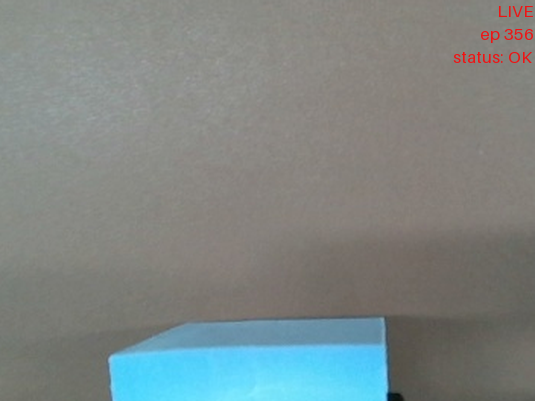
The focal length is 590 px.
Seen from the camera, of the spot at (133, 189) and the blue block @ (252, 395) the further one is the spot at (133, 189).
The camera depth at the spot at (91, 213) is 0.19 metres.
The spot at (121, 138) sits 0.19 metres from the camera.
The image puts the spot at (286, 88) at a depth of 0.18 metres.
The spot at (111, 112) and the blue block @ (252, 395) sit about 0.11 metres from each other.
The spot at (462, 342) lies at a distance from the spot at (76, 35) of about 0.16 metres.
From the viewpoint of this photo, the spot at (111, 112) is 0.19 metres away.
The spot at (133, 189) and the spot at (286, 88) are 0.06 metres apart.
